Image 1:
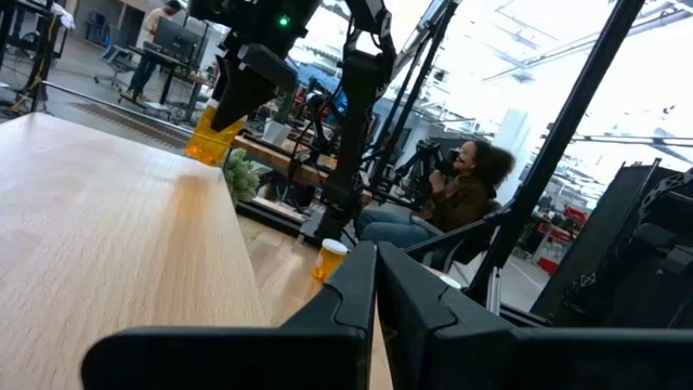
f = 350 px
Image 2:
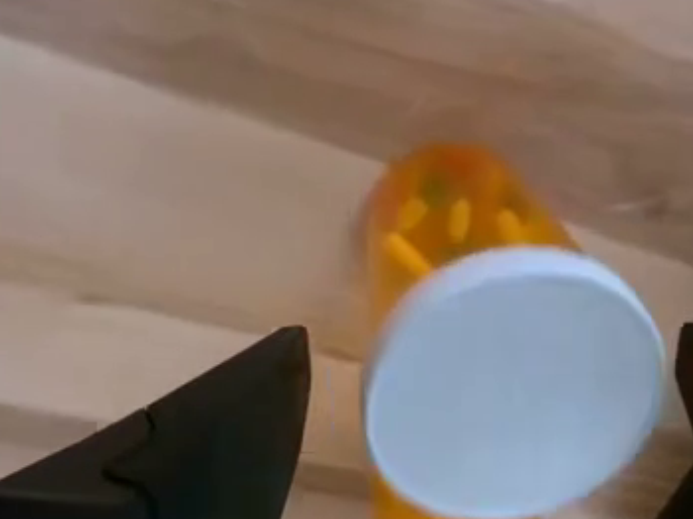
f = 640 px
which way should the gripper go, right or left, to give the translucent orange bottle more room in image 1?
Right.
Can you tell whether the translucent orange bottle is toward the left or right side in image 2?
Right.
